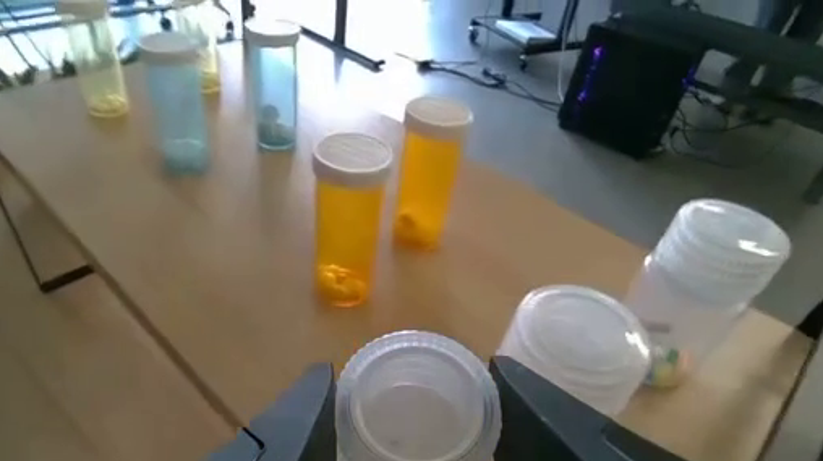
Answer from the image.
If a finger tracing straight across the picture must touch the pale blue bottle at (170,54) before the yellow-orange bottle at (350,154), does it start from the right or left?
Left
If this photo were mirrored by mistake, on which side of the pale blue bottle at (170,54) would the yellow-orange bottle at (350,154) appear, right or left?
Left
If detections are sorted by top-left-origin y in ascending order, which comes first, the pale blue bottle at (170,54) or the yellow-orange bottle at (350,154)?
The pale blue bottle
